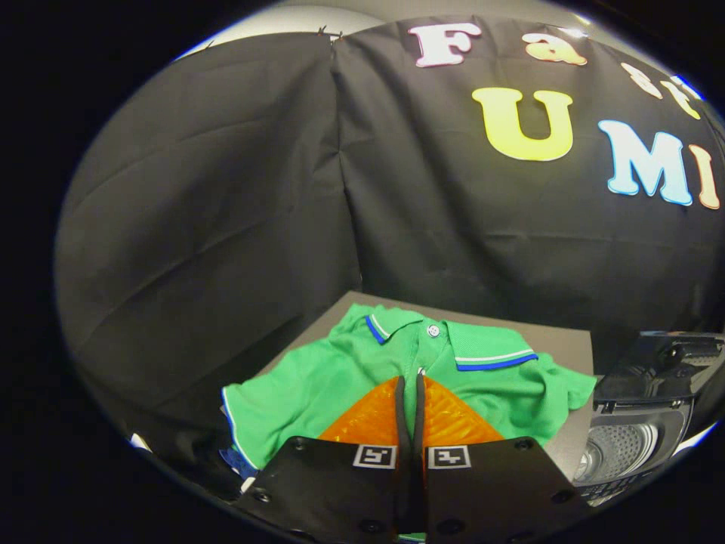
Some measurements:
Compute the depth of pixel 292,224 in camera coordinates. Report lengths in cm. Tell me briefly. Roughly 66.2 cm from the viewpoint.
What is the distance between pixel 292,224 and pixel 230,186, measured point to point? Report lengths in cm. Tell me briefly. Around 22.8 cm.
Of pixel 230,186 and pixel 248,247, is the latter farther from the camera? Reply YES or NO. YES
Is pixel 442,226 in excess of 50 cm from the lens? Reply YES or NO. YES
Could you estimate how far pixel 564,195 is from the camera? Report lengths in cm. Tell me briefly. 49.7 cm.
At what distance from the camera does pixel 579,200 appear? Report lengths in cm. Answer in a sentence. It's about 47.3 cm away.
Quick one: depth of pixel 307,201? Report lengths in cm. Answer in a sentence. It's about 68.3 cm away.
